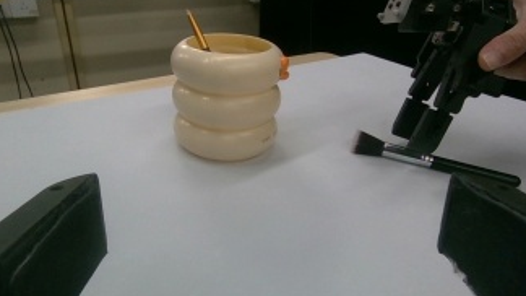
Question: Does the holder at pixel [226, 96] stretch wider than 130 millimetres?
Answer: no

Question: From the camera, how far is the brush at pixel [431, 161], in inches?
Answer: I'd say 13 inches.

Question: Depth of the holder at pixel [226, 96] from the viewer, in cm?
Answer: The holder at pixel [226, 96] sits about 29 centimetres away.

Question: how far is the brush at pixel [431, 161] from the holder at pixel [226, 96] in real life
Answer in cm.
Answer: Just about 21 centimetres.

